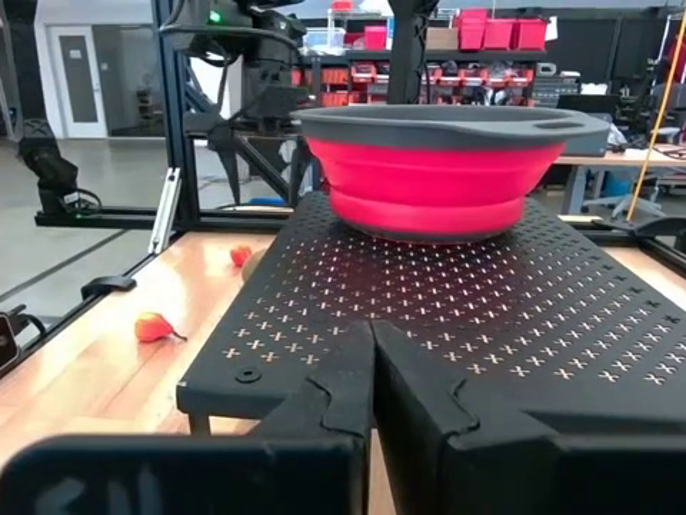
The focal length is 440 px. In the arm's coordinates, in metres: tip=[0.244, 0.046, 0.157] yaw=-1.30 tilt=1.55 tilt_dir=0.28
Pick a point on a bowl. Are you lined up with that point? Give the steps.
Bowl: pixel (432, 166)
Spot straight below the gripper: (366, 495)
Error right in the image ~ 0.050 m
Error up in the image ~ 0.185 m
Image right, in the arm's axes = (cos(yaw), sin(yaw)) = (cos(-1.30), sin(-1.30)) = (0.267, -0.964)
Image up, in the arm's axes = (-sin(yaw), cos(yaw)) = (0.964, 0.267)
Move = error right * image right + error up * image up = 0.050 * (0.267, -0.964) + 0.185 * (0.964, 0.267) = (0.192, 0.001) m
New position = tip + move = (0.244, 0.046) + (0.192, 0.001) = (0.436, 0.047) m
Distance to move = sqrt(0.192**2 + 0.001**2) = 0.192 m
Lined up (within 0.02 m)? 0.192 >= 0.02, so no
